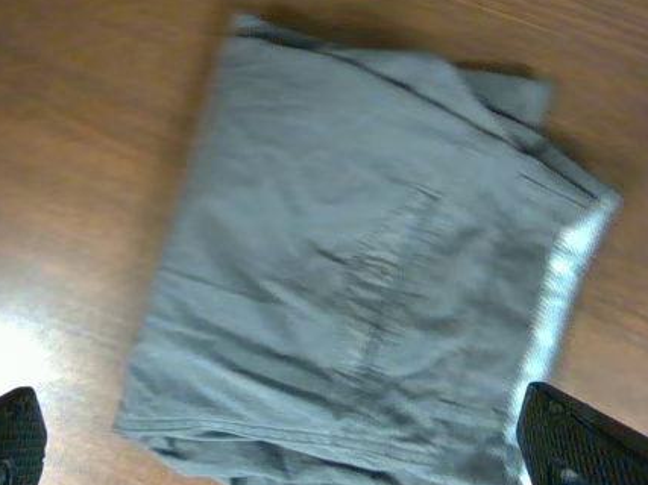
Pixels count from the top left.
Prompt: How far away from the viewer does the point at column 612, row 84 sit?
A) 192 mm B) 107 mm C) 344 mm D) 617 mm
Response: C) 344 mm

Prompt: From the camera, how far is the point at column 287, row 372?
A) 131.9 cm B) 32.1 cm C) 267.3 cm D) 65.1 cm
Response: B) 32.1 cm

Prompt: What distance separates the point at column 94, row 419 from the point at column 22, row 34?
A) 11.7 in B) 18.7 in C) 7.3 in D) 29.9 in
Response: A) 11.7 in

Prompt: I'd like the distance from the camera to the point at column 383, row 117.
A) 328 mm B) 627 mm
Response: A) 328 mm

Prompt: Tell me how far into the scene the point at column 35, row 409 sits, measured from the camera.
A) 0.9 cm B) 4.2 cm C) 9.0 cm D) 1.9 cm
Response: C) 9.0 cm

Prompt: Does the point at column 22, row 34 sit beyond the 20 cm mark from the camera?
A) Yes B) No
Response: A) Yes

